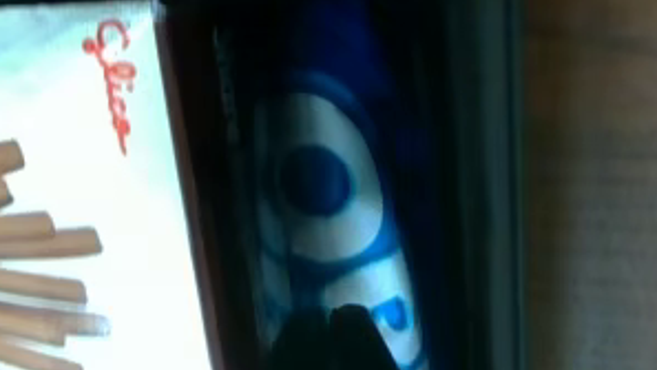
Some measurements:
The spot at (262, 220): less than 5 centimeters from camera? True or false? false
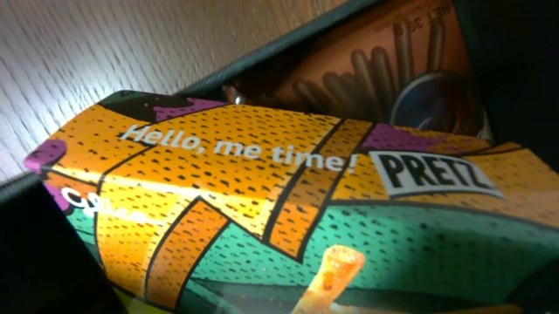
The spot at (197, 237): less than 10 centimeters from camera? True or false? true
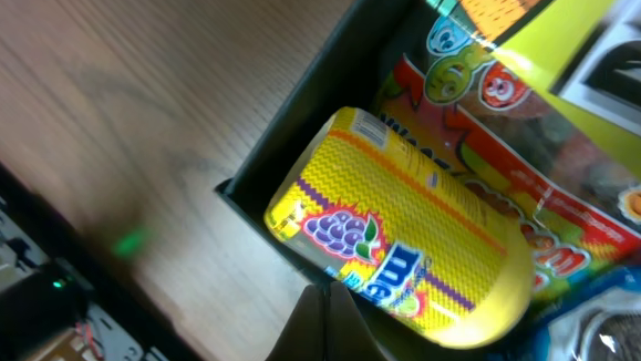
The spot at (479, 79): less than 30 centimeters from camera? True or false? true
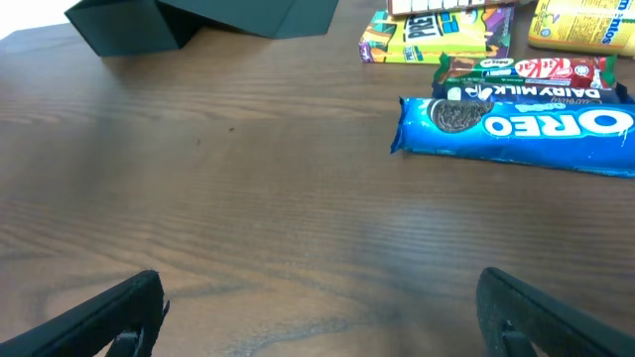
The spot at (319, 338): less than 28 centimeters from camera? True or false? true
